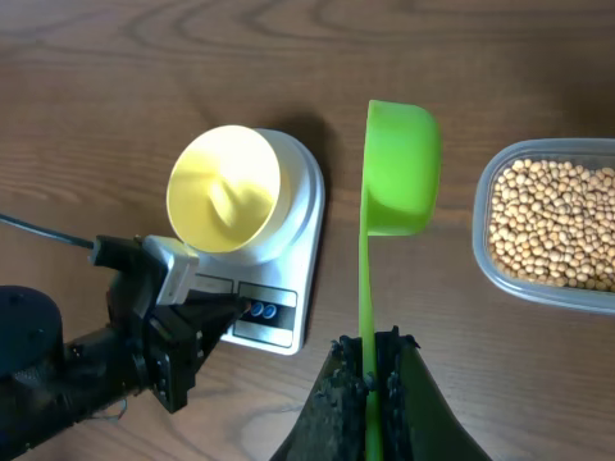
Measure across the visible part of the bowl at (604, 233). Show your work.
Actual span ≈ 12.1 cm
Opposite edges: (599, 311), (611, 140)
Span in the image = √((611 - 599)² + (311 - 140)²) = 171 px
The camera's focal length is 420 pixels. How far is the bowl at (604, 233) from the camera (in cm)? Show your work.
Distance = focal length · actual span / span in the image = 420 · 12.1 / 171 = 29.7 cm
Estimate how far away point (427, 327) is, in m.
0.378
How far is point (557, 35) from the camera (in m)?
0.393
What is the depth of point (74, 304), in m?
0.512
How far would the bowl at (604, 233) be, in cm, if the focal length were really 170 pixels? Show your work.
Distance = focal length · actual span / span in the image = 170 · 12.1 / 171 = 12.0 cm
